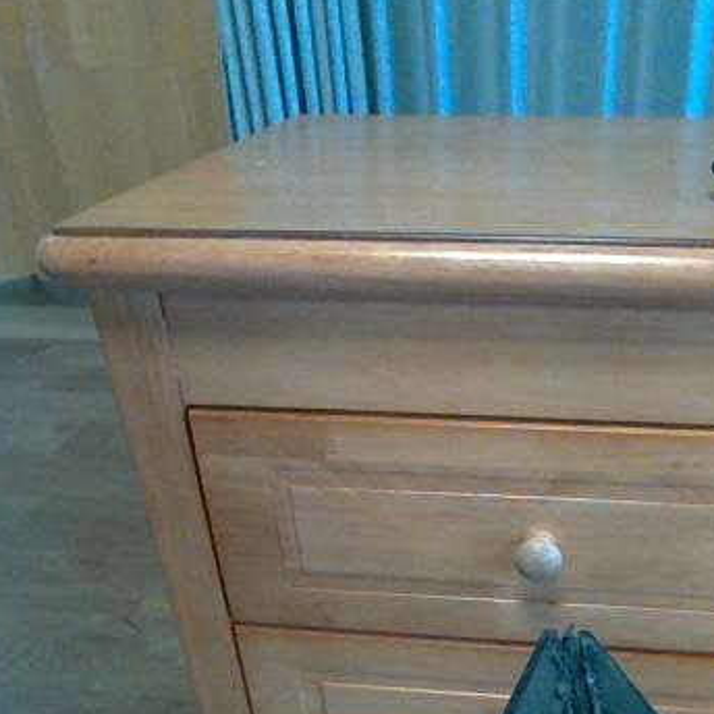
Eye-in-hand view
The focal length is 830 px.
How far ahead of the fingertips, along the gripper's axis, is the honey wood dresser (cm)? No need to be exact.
29cm.
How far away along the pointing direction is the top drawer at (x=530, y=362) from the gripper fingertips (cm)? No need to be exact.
29cm.
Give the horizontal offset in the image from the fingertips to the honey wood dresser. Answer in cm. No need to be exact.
Left by 1cm.
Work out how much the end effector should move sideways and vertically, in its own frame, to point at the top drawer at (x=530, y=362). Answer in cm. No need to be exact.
Right by 2cm, down by 8cm.
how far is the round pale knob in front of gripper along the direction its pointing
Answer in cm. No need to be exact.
27cm.
